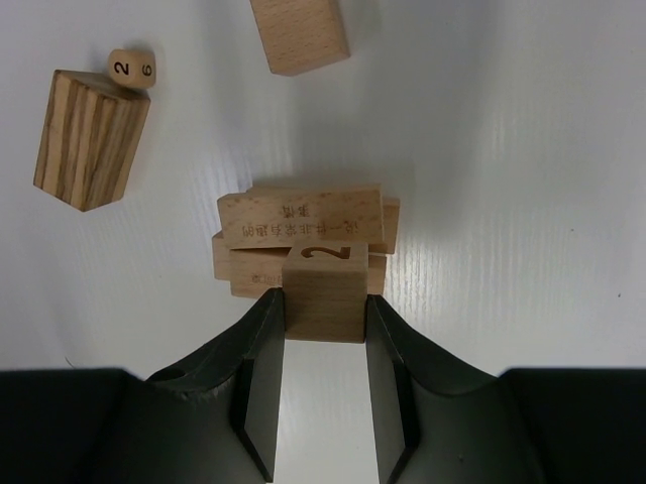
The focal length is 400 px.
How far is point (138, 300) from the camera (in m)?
0.244
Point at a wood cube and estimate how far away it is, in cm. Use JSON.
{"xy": [95, 118], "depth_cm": 17.7}
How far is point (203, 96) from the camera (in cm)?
19.4
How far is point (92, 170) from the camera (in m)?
0.187
